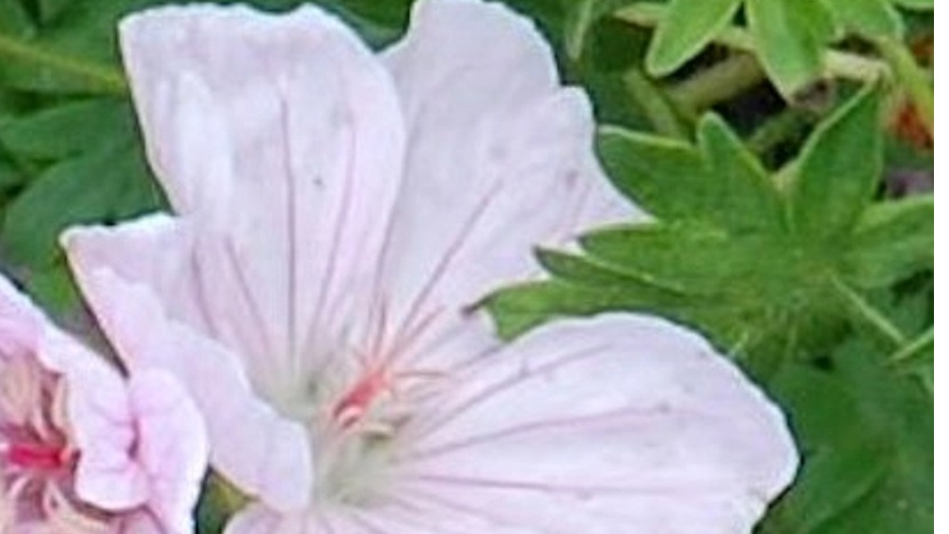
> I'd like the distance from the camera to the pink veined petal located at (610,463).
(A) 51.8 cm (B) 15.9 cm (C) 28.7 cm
(C) 28.7 cm
